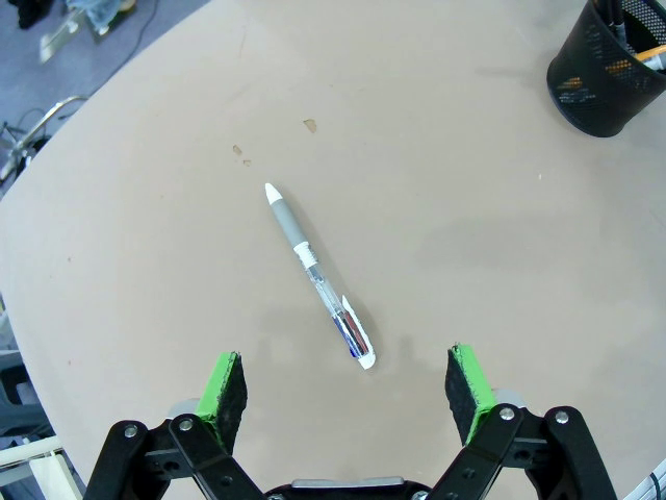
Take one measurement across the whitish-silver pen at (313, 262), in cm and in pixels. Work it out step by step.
Real size ≈ 13.8 cm
Edge pixels: (269, 183), (371, 365)
Apparent size = √((371 - 269)² + (365 - 183)²) = 209 px
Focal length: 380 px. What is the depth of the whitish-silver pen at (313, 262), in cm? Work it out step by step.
Depth = focal length × real size / apparent size = 380 × 13.8 / 209 = 25.1 cm
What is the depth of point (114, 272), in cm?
27.3
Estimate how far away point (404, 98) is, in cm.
25.5
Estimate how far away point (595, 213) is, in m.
0.225
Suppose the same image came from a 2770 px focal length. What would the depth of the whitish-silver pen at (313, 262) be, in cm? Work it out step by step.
Depth = focal length × real size / apparent size = 2770 × 13.8 / 209 = 182.9 cm
